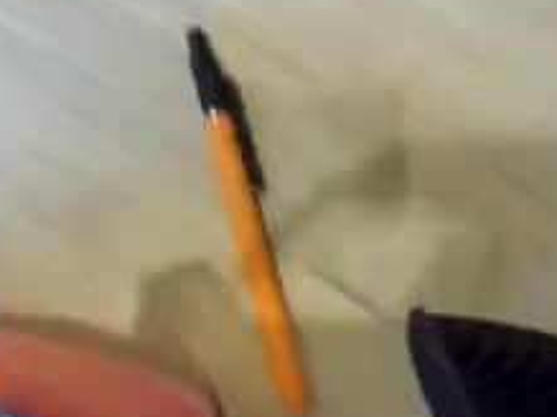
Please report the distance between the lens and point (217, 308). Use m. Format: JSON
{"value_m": 0.354}
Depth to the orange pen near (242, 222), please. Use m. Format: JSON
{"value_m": 0.344}
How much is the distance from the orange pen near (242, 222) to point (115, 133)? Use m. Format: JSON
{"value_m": 0.063}
